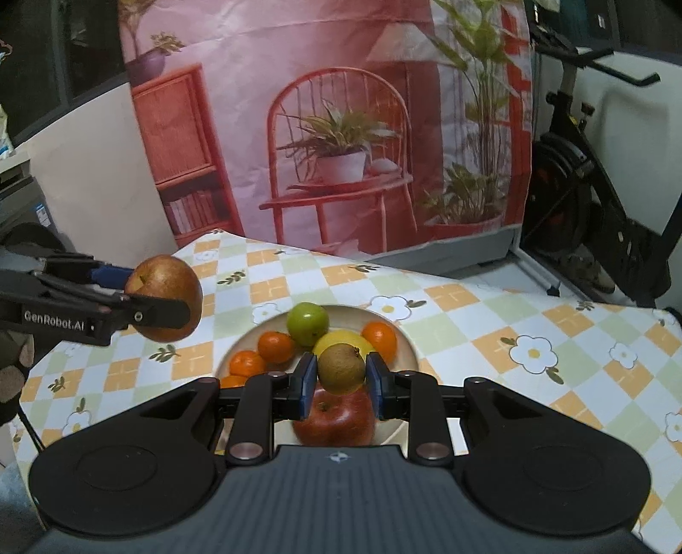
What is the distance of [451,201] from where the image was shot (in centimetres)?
100.5

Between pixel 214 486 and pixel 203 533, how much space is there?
0.040ft

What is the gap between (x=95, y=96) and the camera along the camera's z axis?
768 millimetres

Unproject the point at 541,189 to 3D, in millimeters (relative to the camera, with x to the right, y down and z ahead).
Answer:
(799, -362, 1038)

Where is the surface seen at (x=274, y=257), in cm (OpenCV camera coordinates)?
(-11.0, -4.1, 53.7)

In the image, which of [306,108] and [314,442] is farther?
[306,108]

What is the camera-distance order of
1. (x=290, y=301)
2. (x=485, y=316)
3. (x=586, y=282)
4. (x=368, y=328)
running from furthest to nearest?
(x=586, y=282) → (x=290, y=301) → (x=485, y=316) → (x=368, y=328)

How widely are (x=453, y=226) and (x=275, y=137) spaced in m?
0.67

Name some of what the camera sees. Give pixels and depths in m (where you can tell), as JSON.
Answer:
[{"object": "pink printed backdrop", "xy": [342, 128], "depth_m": 0.804}, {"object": "green apple", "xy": [307, 323], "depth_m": 0.322}, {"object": "lemon", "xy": [341, 338]}, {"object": "small brown-green round fruit", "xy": [342, 368], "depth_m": 0.129}, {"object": "red apple", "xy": [335, 416], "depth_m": 0.204}, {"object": "plate", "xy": [412, 350], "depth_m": 0.287}]

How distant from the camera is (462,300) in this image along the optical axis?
0.38m

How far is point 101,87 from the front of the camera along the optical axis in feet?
2.51

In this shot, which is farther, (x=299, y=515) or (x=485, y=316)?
(x=485, y=316)

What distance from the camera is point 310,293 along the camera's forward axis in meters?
0.43

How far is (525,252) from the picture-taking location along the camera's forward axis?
1183 mm

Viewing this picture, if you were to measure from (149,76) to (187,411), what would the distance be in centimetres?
88.8

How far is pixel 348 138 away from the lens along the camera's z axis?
0.82m

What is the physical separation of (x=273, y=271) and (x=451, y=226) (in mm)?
773

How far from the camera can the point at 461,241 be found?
1.11 m
